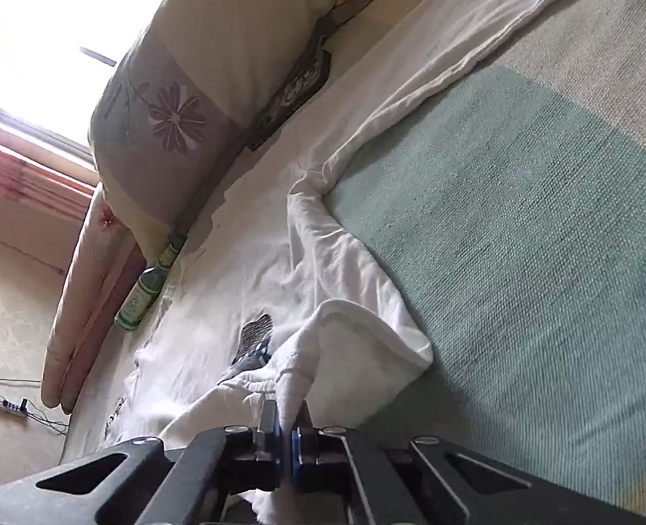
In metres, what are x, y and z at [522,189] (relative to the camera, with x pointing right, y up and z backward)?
(0.073, 0.028, -0.141)

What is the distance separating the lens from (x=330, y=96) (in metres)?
0.377

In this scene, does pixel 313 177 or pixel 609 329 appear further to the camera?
pixel 313 177

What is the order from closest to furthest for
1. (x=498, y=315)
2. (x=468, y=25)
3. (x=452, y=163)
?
(x=498, y=315)
(x=452, y=163)
(x=468, y=25)

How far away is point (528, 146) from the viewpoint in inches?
5.72

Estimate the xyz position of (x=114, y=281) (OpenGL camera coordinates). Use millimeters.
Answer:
(-570, -41, -1055)

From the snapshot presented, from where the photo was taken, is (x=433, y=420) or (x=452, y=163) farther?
(x=452, y=163)

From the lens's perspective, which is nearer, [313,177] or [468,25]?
[468,25]

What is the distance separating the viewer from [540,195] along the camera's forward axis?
0.133m

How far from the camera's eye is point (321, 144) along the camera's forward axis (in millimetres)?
323

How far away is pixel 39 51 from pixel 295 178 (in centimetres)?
288.3

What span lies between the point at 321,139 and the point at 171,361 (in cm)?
27.7

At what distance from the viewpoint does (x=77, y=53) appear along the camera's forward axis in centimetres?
217.5

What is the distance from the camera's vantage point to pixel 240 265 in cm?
36.2

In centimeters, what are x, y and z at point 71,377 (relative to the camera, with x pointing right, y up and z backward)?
(-91.3, -40.2, -129.2)

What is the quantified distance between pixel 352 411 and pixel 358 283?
0.235 feet

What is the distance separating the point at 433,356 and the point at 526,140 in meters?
0.092

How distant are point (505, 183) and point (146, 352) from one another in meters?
0.554

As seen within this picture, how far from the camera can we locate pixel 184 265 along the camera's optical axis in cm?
54.2

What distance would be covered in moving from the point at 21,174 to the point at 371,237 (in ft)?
9.680

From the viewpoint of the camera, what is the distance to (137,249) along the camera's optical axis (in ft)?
3.312

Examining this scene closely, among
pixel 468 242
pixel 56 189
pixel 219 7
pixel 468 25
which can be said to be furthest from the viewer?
pixel 56 189

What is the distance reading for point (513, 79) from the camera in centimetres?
16.6
